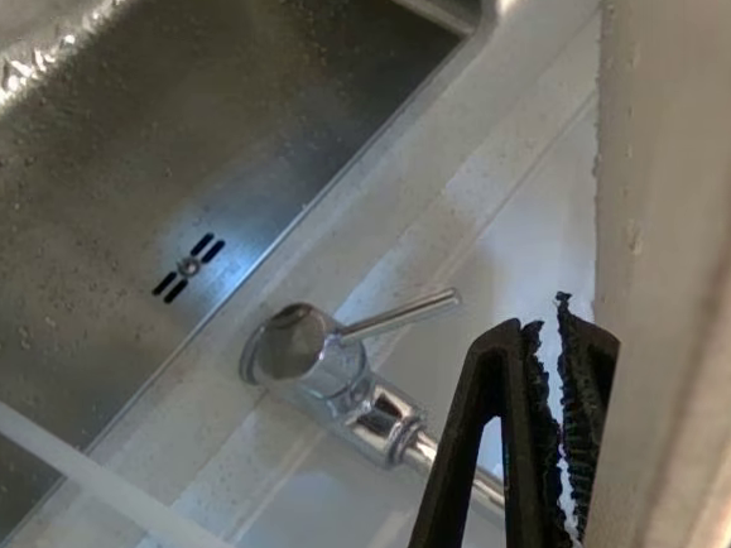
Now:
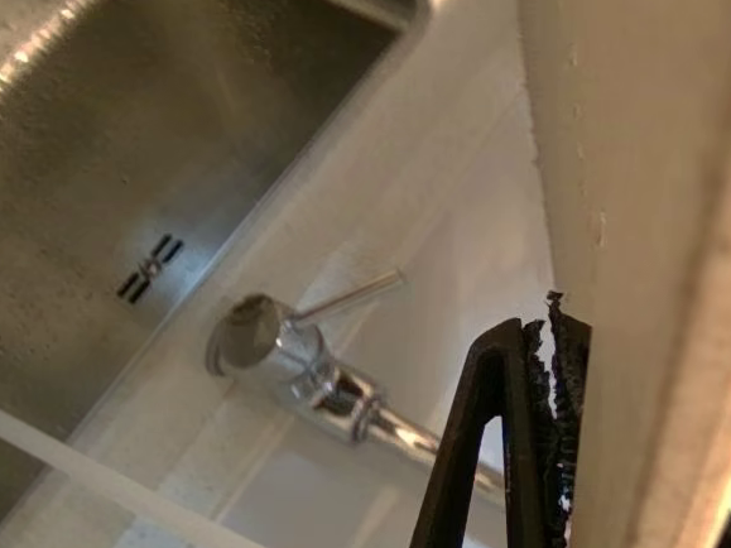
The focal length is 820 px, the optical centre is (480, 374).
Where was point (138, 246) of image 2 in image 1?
[177, 243]
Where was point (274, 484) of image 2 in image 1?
[300, 500]
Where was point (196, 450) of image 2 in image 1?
[221, 459]
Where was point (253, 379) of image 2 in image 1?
[286, 390]
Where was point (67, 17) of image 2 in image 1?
[120, 0]
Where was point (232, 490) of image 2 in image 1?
[256, 504]
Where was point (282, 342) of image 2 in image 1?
[324, 357]
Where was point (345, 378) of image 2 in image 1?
[383, 397]
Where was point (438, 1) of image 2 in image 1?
[505, 7]
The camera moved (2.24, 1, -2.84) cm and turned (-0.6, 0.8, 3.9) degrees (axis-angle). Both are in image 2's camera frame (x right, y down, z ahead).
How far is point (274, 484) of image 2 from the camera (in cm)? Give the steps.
In image 1: (300, 500)
Lens distortion: small
Without the rotation = (300, 500) rotated by (0.6, -0.8, -3.9) degrees = (297, 504)
Shift in x = 297 - 274 = 23 px
Pixels from centre = 297 - 480 = -183 px
Depth = (focal length * move right - pixels from centre * move ahead) / shift = (820 * 2.24 - (-183) * (-2.84)) / 23 = (1836.8 - 519.72) / 23 = 1317.08 / 23 = 57.3 cm
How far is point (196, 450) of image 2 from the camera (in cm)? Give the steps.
In image 1: (221, 459)
Lens distortion: small
Without the rotation = (221, 459) rotated by (0.6, -0.8, -3.9) degrees = (215, 469)
Shift in x = 215 - 196 = 19 px
Pixels from centre = 215 - 480 = -265 px
Depth = (focal length * move right - pixels from centre * move ahead) / shift = (820 * 2.24 - (-265) * (-2.84)) / 19 = (1836.8 - 752.6) / 19 = 1084.2 / 19 = 57.1 cm
